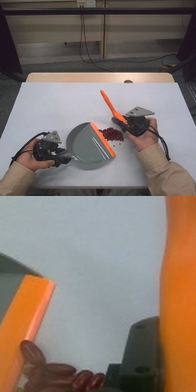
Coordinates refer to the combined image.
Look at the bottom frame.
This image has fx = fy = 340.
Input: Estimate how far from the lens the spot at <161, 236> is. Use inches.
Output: 9.2 in
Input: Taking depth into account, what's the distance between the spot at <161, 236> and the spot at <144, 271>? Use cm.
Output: 3.6 cm
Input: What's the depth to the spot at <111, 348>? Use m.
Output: 0.175 m
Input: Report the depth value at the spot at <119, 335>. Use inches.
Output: 7.1 in
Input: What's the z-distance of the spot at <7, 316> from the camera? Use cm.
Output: 19.5 cm
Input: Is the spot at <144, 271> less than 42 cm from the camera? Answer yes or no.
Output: yes
